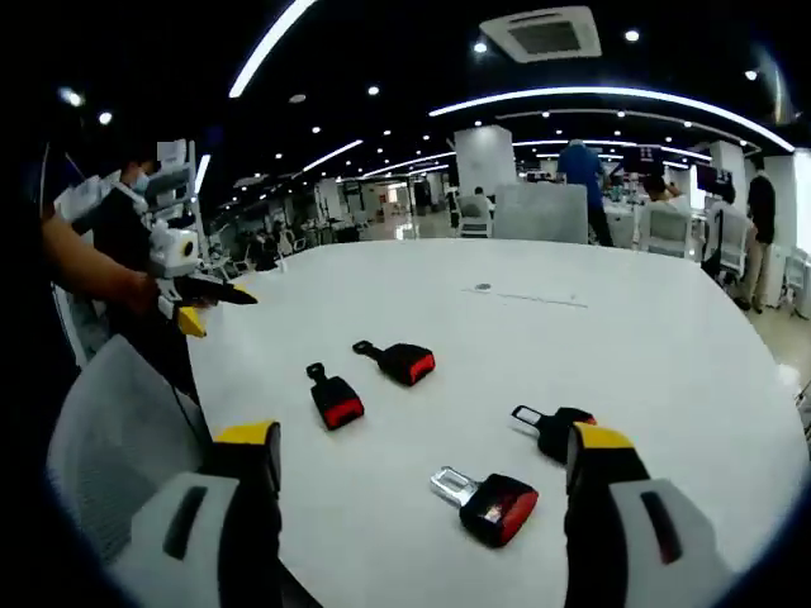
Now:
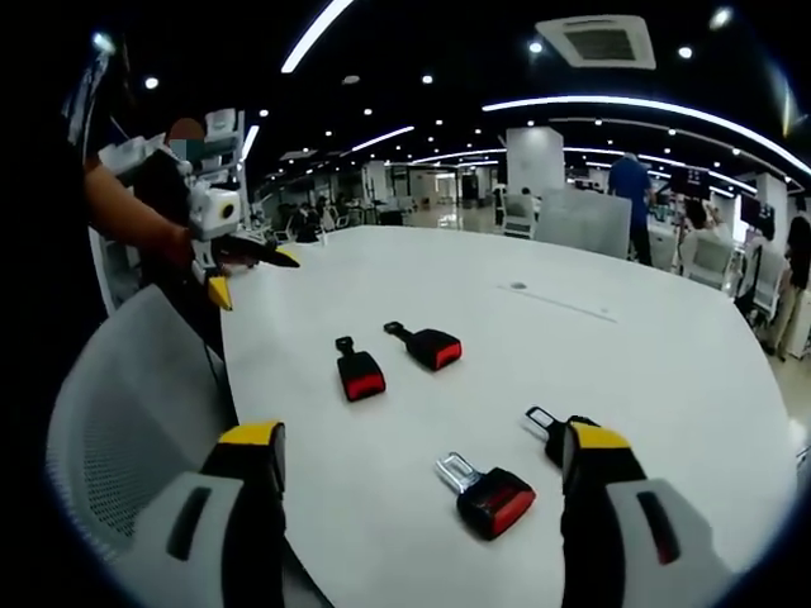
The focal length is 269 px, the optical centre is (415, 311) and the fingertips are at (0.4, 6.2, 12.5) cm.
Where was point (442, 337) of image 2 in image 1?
[413, 350]
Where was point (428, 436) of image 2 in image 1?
[416, 453]
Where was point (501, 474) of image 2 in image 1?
[498, 479]
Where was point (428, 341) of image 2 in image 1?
[400, 356]
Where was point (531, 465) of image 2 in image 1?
[526, 463]
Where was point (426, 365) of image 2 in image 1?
[401, 381]
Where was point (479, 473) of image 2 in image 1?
[476, 482]
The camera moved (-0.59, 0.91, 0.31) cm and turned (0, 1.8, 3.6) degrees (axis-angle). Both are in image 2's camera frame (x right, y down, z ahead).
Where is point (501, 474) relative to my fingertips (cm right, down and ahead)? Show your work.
Same point in image 1: (498, 479)
Lens distortion: too large to triangulate
Depth by eye: about 16.9 cm
Right of the camera: about 6.5 cm
Down from the camera: about 12.4 cm
From the fingertips = (right, down, depth) - fingertips = (6.5, 12.4, 16.9) - (0.4, 6.2, 12.5) = (6.1, 6.2, 4.4) cm
If I closed now, would that point be between the fingertips? no
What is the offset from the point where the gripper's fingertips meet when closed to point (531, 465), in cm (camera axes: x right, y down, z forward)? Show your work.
Same point in image 1: (526, 463)
Lens distortion: too large to triangulate
Depth by eye: about 19.7 cm
Right of the camera: about 10.5 cm
Down from the camera: about 13.9 cm
From the fingertips = (right, down, depth) - fingertips = (10.5, 13.9, 19.7) - (0.4, 6.2, 12.5) = (10.1, 7.7, 7.2) cm
If I closed now, would that point be between the fingertips? no
